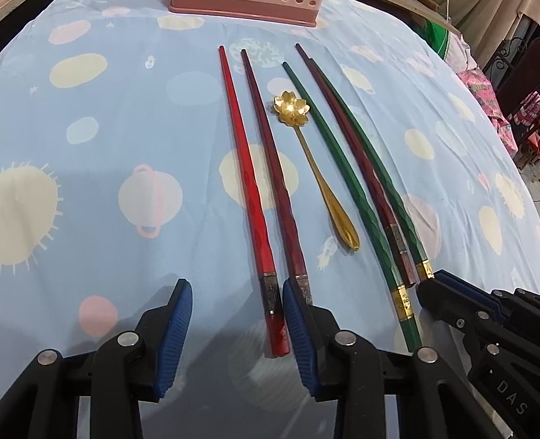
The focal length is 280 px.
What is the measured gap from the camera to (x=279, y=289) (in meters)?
0.132

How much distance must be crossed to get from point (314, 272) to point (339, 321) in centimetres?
2.9

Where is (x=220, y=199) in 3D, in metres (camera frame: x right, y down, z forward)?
(-0.026, -0.011, 0.148)

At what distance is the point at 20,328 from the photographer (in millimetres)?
87

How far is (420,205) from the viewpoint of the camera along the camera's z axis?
0.610 feet

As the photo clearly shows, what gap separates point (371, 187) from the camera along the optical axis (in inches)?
7.02

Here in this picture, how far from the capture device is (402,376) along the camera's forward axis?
0.069 metres

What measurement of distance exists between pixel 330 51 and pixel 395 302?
253 millimetres

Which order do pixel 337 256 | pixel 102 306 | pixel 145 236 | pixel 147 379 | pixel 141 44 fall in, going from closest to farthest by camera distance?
pixel 147 379 → pixel 102 306 → pixel 145 236 → pixel 337 256 → pixel 141 44

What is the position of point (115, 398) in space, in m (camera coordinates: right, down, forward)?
(-0.035, 0.043, 0.050)

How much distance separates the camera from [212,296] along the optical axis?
0.407 feet

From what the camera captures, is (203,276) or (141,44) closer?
(203,276)

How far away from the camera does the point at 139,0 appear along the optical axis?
0.244m

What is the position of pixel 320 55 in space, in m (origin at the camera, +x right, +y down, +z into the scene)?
(0.056, -0.164, 0.248)

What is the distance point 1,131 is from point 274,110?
8.16 inches

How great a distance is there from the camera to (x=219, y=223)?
5.58 inches

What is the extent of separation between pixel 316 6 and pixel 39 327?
1.321ft

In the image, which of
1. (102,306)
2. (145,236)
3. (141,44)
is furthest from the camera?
(141,44)

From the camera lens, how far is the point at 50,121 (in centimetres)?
14.1

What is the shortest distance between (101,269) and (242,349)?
7.6cm

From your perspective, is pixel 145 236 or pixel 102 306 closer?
pixel 102 306

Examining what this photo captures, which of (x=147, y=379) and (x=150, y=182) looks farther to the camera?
(x=150, y=182)

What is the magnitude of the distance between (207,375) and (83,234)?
0.298ft
